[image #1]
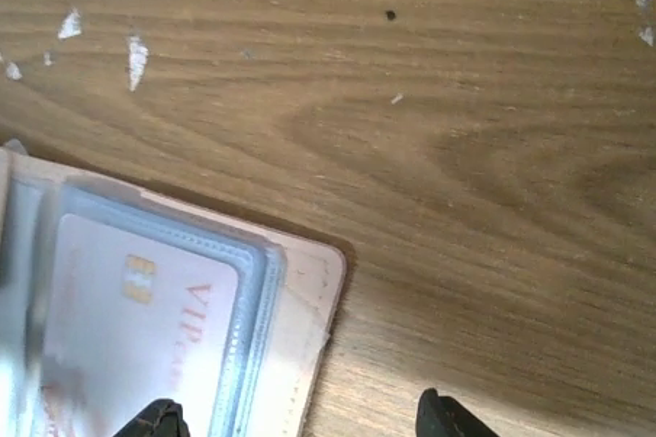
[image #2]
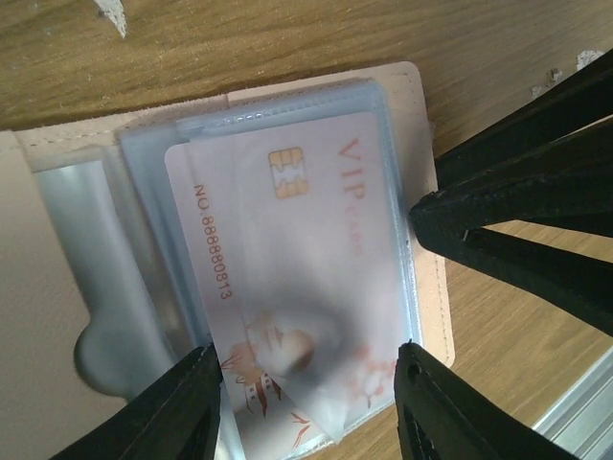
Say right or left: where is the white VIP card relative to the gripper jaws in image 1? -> left
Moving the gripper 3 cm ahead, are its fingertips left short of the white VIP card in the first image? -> yes
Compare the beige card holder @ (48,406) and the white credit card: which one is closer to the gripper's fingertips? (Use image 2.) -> white credit card
